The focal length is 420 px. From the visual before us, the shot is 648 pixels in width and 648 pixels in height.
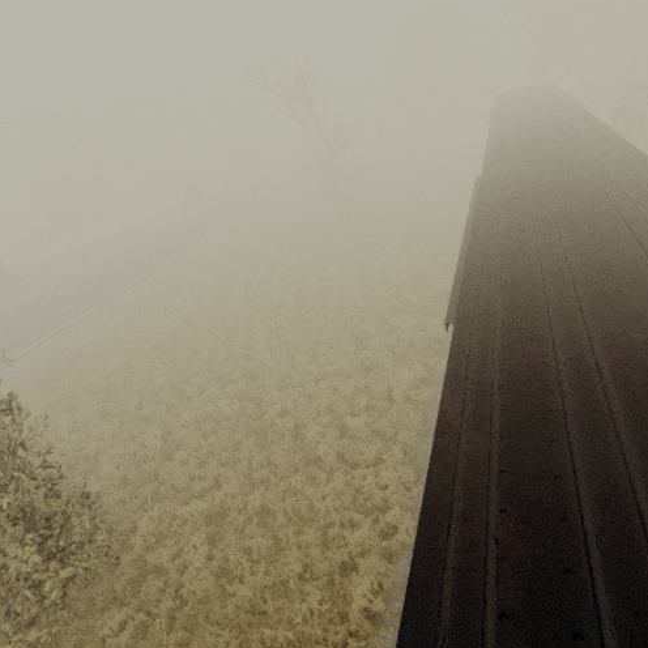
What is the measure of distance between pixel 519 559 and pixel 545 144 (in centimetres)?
1232

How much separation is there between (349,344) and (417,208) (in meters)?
15.2

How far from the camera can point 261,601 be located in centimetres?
818

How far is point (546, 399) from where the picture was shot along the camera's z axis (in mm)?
3762

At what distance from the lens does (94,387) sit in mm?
15803

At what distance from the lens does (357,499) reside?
9.66 meters

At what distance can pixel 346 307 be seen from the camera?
17396 mm

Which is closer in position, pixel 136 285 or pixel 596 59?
pixel 136 285

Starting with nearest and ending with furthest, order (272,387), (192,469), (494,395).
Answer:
1. (494,395)
2. (192,469)
3. (272,387)

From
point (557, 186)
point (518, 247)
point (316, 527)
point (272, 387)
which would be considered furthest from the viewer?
point (272, 387)

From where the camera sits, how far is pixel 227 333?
17.7 meters

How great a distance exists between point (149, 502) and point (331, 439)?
4.78 m

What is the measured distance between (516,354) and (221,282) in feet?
62.4

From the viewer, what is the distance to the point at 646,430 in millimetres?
3252

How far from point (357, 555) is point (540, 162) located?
31.8 ft

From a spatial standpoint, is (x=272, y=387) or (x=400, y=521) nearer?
(x=400, y=521)

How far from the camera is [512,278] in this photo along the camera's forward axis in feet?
19.0

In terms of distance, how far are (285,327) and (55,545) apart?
35.6 ft

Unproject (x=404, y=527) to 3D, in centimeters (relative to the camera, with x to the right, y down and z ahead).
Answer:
(142, 367, 794)

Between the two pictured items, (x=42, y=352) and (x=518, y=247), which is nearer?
(x=518, y=247)
